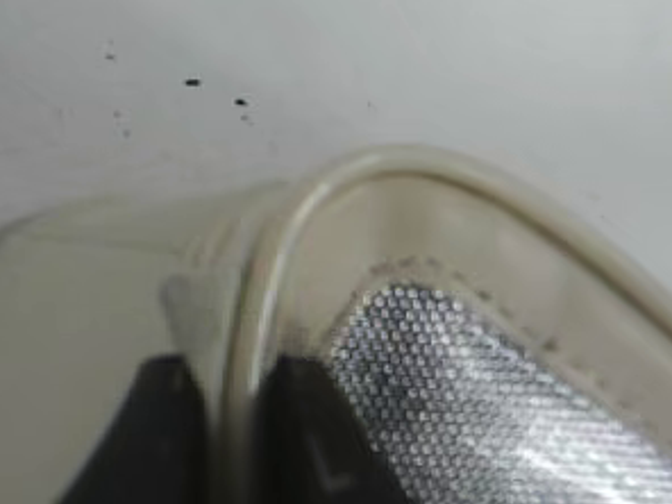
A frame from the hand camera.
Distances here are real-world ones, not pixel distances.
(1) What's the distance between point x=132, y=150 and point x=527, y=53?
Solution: Just about 105 millimetres.
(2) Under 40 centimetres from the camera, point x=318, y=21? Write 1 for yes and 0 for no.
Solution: 1
